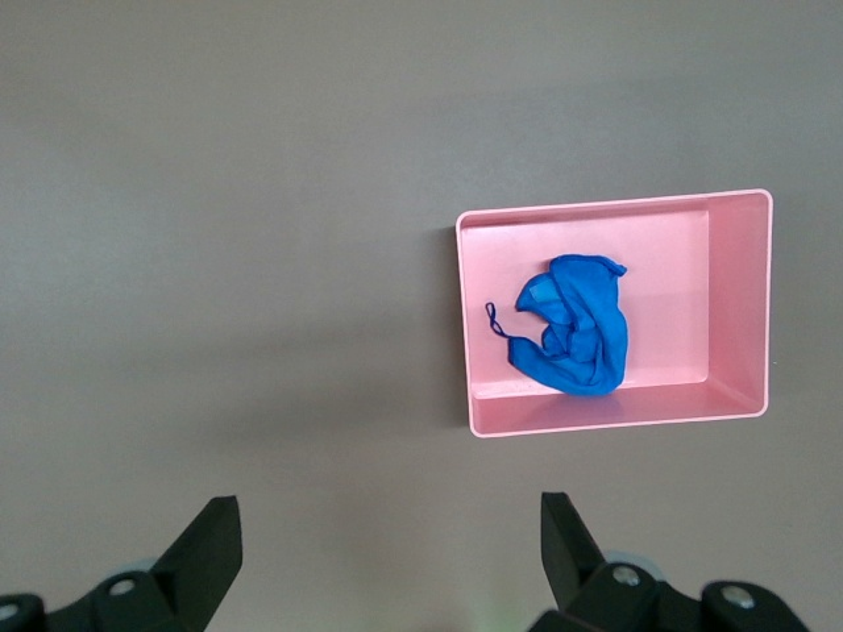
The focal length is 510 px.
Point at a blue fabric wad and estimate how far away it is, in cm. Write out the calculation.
Pixel: (581, 356)
Opposite edges: (557, 258), (557, 389)
Apparent size = 389 - 258 = 131 px
Actual size ≈ 15.9 cm
Depth = focal length · actual size / apparent size = 510 · 15.9 / 131 = 61.9 cm
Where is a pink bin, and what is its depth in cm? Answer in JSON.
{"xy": [694, 250], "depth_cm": 61.8}
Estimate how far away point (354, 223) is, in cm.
61.9
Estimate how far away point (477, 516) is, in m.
0.68
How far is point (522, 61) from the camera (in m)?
0.59
